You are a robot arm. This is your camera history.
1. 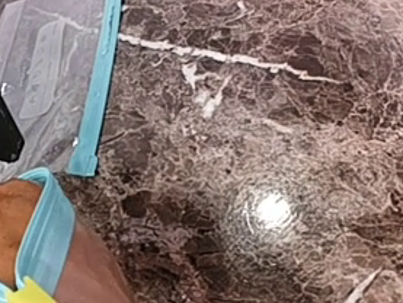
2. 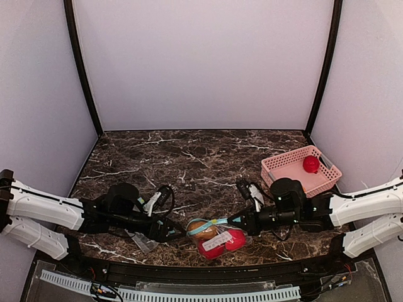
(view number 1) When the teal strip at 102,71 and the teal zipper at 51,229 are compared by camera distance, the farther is the teal strip.
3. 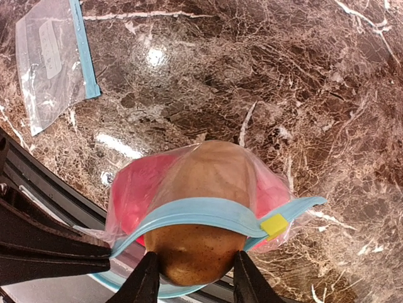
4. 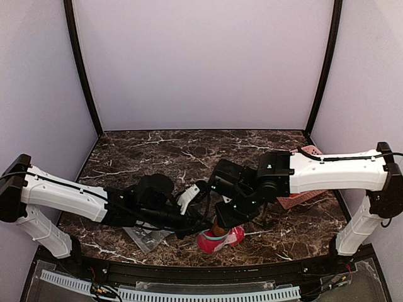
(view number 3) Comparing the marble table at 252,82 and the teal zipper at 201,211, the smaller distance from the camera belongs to the teal zipper.
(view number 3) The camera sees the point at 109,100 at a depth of 21.4 cm.
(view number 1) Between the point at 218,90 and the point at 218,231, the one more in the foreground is the point at 218,231.
